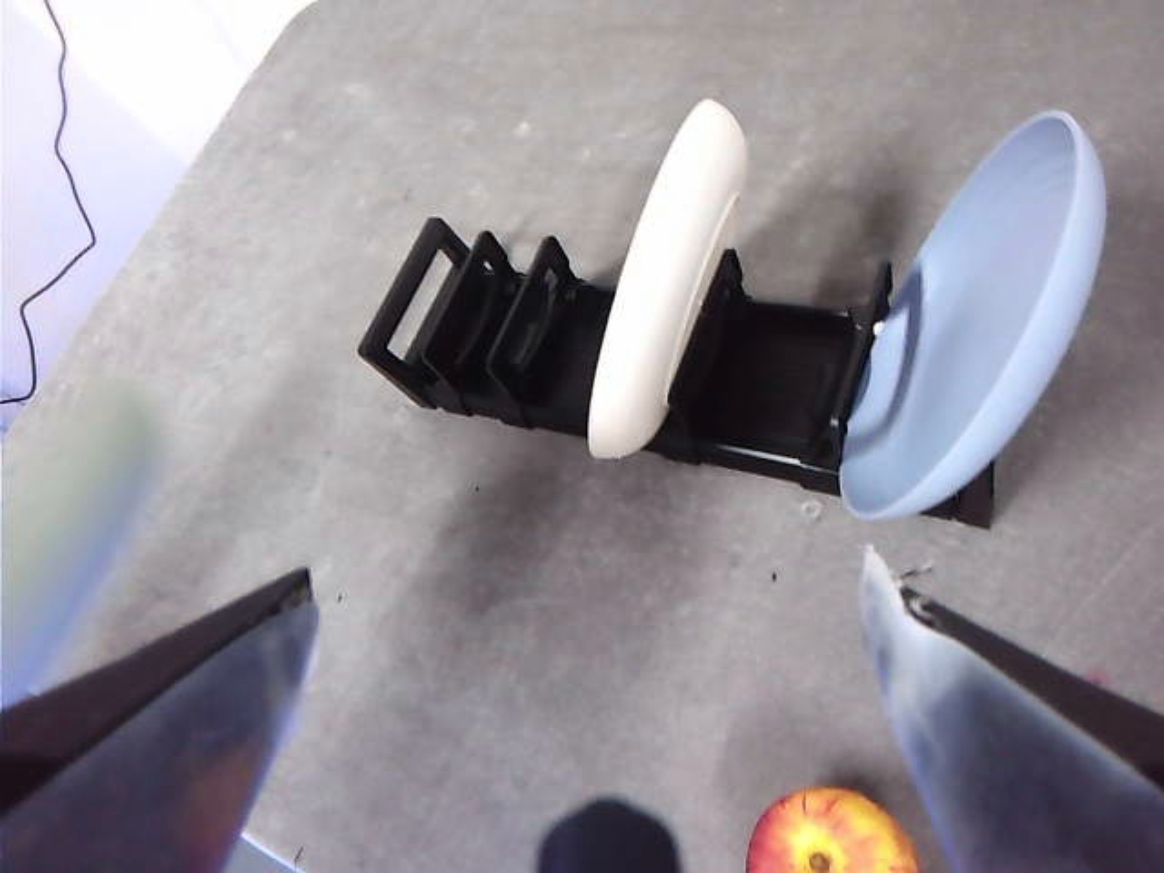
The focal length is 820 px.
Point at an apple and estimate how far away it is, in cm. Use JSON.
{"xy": [832, 835], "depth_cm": 34.2}
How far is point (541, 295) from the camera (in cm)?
55.2
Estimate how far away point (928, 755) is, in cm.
11.3
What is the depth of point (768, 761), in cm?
42.0
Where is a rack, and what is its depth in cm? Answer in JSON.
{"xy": [548, 348], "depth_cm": 57.4}
